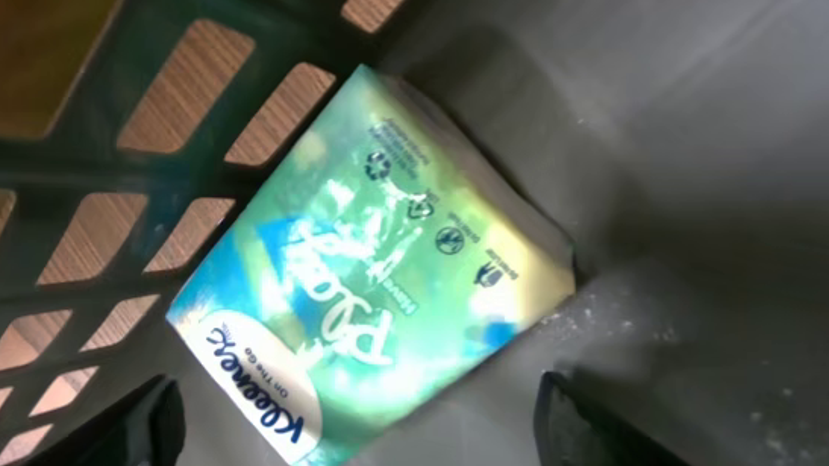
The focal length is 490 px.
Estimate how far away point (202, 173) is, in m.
0.095
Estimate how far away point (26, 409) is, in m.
0.134
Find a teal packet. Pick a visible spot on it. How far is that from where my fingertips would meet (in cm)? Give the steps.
Where the fingertips would meet: pixel (354, 400), depth ~ 9.5 cm
Teal packet: pixel (387, 264), depth ~ 8.6 cm
Ahead = object depth - fingertip depth = 8.6 - 9.5 = -0.9 cm
Right of the fingertips ~ 0.6 cm
Down from the fingertips ~ -2.7 cm
Straight-line distance = sqrt(ahead**2 + right**2 + down**2) = sqrt((-0.9)**2 + 0.6**2 + (-2.7)**2) = 2.9 cm
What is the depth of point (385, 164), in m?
0.083
